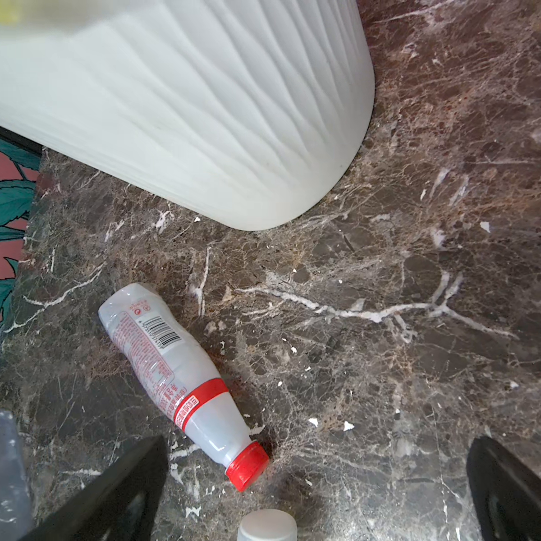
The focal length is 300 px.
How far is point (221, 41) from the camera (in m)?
0.140
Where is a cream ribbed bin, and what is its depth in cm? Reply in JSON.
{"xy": [167, 116], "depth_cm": 15.4}
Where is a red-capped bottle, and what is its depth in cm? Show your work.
Pixel: (176, 369)
Endpoints: (114, 293), (258, 477)
Span in pixels = sqrt((258 - 114)^2 + (477 - 293)^2) = 234 px
True span ≈ 20.0 cm
Depth = focal length * true span / span in pixels = 300 * 20.0 / 234 = 25.6 cm
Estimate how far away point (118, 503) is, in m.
0.073
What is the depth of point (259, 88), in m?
0.167
